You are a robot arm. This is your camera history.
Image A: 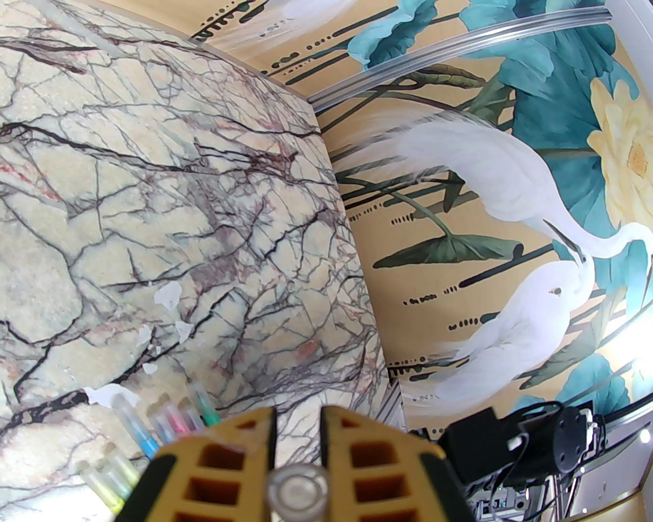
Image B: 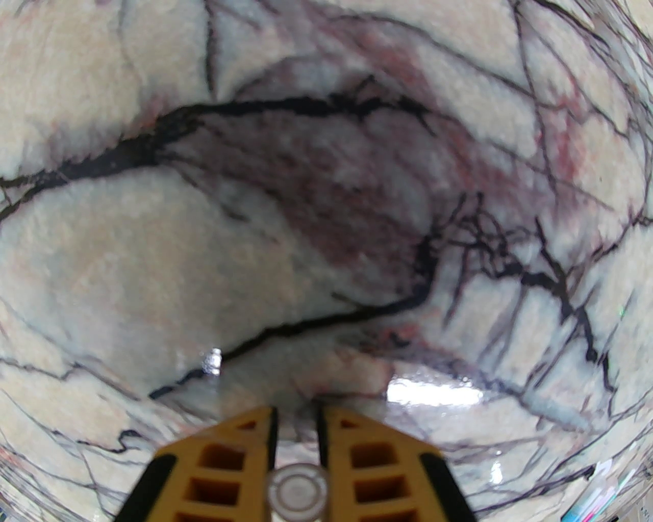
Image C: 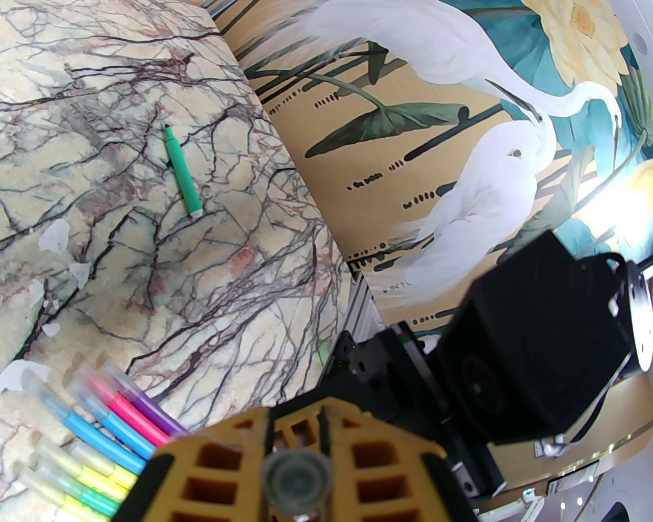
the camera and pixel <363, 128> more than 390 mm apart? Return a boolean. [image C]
true

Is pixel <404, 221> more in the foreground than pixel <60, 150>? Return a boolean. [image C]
false

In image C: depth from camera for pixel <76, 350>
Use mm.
approx. 207 mm

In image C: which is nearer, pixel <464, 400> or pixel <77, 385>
pixel <464, 400>

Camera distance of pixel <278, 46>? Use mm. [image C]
approx. 632 mm

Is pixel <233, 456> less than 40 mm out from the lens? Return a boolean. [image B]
false

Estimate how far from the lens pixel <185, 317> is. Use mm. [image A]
approx. 317 mm

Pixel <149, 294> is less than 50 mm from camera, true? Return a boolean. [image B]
false

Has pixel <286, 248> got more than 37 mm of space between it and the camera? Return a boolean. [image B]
true

